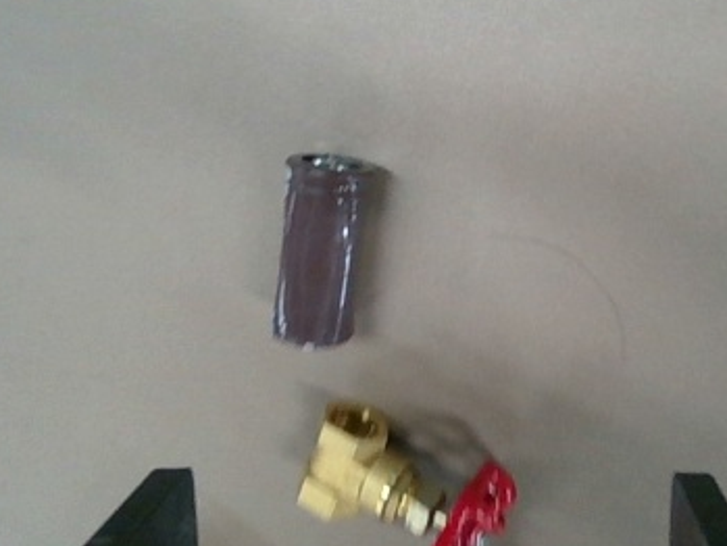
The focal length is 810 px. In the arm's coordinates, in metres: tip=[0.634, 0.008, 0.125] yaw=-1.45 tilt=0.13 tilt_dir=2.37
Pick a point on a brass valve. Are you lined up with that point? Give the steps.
Brass valve: at (405, 499)
Spot straight below the gripper: (491, 323)
Error right in the picture ≈ -0.029 m
Error up in the picture ≈ -0.057 m
Picture right, in the arm's axes = (cos(yaw), sin(yaw)) = (cos(-1.45), sin(-1.45)) = (0.121, -0.993)
Picture up, in the arm's axes = (-sin(yaw), cos(yaw)) = (0.993, 0.121)
Move = error right * picture right + error up * picture up = -0.029 * (0.121, -0.993) + (-0.057) * (0.993, 0.121) = (-0.060, 0.022) m
Goal = tip + move = (0.634, 0.008) + (-0.060, 0.022) = (0.574, 0.030) m
Length of the move = sqrt((-0.060)^2 + 0.022^2) = 0.064 m
Lined up (within 0.02 m)? 0.064 >= 0.02, so no
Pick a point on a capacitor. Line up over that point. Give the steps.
Capacitor: at (326, 249)
Spot straight below the gripper: (491, 323)
Error right in the picture ≈ -0.051 m
Error up in the picture ≈ 0.032 m
Picture right, in the arm's axes = (cos(yaw), sin(yaw)) = (cos(-1.45), sin(-1.45)) = (0.121, -0.993)
Picture up, in the arm's axes = (-sin(yaw), cos(yaw)) = (0.993, 0.121)
Move = error right * picture right + error up * picture up = -0.051 * (0.121, -0.993) + 0.032 * (0.993, 0.121) = (0.026, 0.055) m
Goal = tip + move = (0.634, 0.008) + (0.026, 0.055) = (0.660, 0.063) m
Length of the move = sqrt(0.026^2 + 0.055^2) = 0.061 m
Lined up before moving (within 0.02 m)? 0.061 >= 0.02, so no
